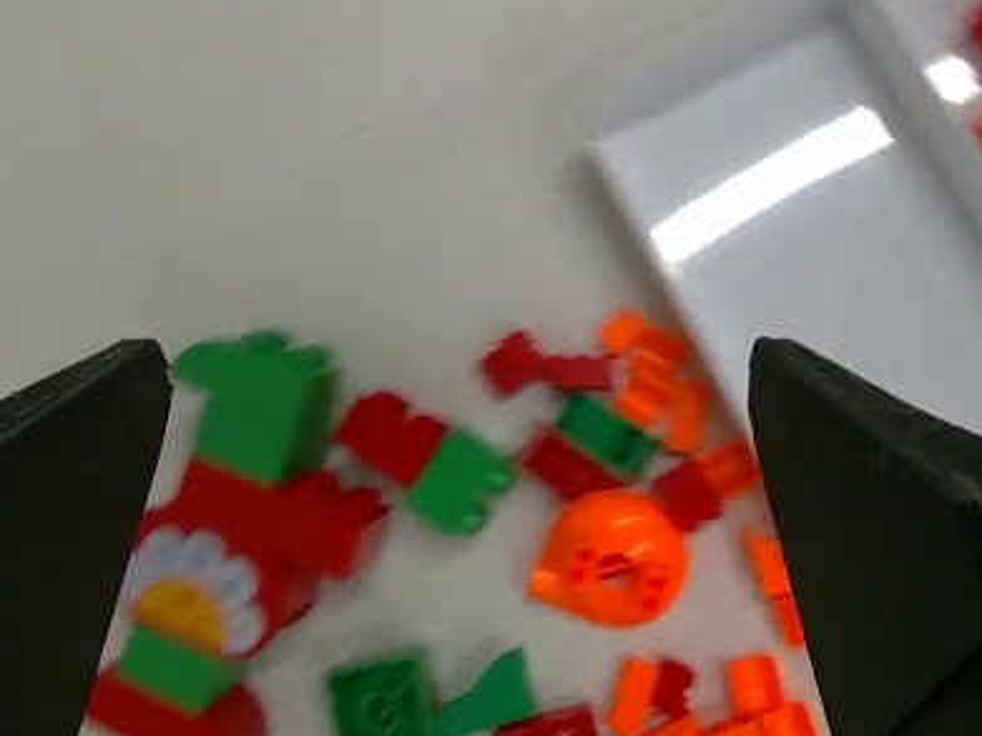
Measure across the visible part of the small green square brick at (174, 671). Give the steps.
Actual size ≈ 3.5 cm
Endpoints: (125, 652), (225, 692)
Apparent size = √((225 - 125)² + (692 - 652)²) = 108 px
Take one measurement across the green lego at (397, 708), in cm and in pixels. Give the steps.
Actual size ≈ 3.4 cm
Endpoints: (335, 719), (434, 702)
Apparent size = √((434 - 335)² + (719 - 702)²) = 100 px
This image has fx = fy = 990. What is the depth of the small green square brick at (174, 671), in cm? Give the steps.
Depth = focal length · actual size / apparent size = 990 · 3.5 / 108 = 32.1 cm
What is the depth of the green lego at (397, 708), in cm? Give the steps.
Depth = focal length · actual size / apparent size = 990 · 3.4 / 100 = 33.7 cm
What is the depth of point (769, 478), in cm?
14.0
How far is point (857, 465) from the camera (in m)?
0.11
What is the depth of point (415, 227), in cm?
36.9
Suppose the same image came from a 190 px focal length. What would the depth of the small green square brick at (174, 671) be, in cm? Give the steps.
Depth = focal length · actual size / apparent size = 190 · 3.5 / 108 = 6.2 cm
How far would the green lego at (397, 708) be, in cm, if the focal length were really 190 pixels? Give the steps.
Depth = focal length · actual size / apparent size = 190 · 3.4 / 100 = 6.5 cm
